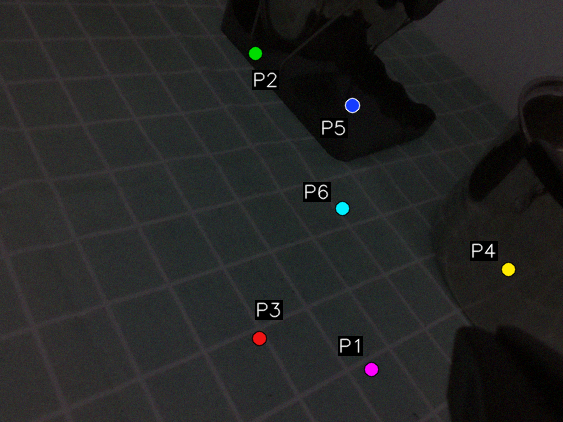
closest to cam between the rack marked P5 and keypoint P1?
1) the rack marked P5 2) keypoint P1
2
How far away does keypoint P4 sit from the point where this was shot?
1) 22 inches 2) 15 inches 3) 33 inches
2
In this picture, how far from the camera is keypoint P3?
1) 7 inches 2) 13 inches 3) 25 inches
2
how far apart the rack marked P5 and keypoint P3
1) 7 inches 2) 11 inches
2
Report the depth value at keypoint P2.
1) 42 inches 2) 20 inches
2
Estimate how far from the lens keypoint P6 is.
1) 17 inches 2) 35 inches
1
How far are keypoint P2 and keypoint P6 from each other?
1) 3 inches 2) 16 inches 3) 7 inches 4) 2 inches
3
